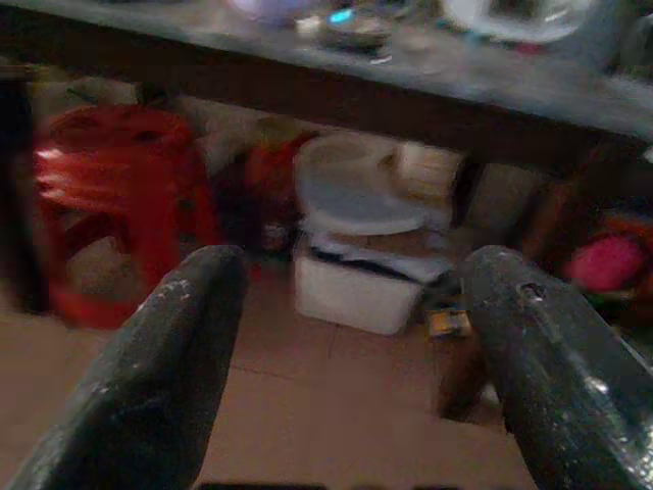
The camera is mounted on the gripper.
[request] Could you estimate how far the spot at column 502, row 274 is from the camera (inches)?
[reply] 3.3 in
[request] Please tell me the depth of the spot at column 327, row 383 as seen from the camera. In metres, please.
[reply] 0.909 m
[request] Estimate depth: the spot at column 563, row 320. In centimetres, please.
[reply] 6.6 cm
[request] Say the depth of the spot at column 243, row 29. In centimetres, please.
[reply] 49.4 cm
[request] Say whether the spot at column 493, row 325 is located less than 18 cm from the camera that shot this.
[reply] Yes
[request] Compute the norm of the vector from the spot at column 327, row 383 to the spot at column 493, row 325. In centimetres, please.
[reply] 87.6 cm
